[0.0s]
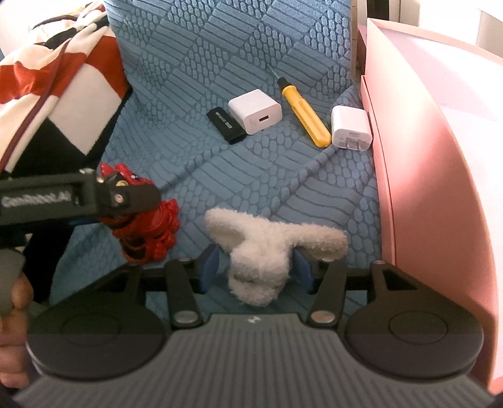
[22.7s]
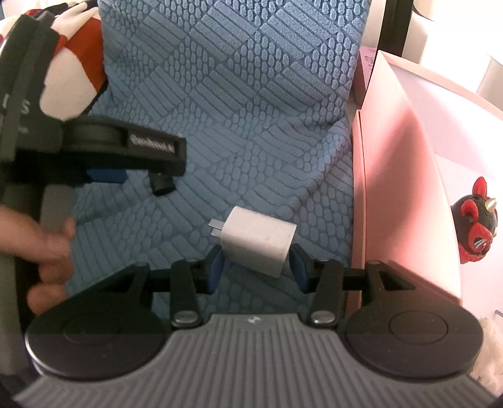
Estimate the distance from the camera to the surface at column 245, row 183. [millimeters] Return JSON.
{"answer_mm": 207}
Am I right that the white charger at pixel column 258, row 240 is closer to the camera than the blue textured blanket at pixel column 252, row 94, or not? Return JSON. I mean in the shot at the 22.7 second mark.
{"answer": true}
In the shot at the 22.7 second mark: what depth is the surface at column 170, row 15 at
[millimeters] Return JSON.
{"answer_mm": 198}
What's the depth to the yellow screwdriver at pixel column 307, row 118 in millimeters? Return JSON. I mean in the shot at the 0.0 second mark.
{"answer_mm": 233}
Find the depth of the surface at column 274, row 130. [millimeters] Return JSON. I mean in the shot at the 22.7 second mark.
{"answer_mm": 253}
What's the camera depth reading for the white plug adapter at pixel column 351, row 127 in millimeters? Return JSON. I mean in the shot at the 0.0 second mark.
{"answer_mm": 205}
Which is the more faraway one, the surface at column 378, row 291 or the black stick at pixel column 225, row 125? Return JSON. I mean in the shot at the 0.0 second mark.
{"answer": "black stick at pixel column 225, row 125"}
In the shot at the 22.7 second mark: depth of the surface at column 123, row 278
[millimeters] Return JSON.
{"answer_mm": 77}
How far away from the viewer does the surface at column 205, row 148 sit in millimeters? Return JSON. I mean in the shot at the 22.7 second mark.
{"answer_mm": 237}
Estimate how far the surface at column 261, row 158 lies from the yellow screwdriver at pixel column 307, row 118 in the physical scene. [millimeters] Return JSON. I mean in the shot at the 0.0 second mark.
{"answer_mm": 67}
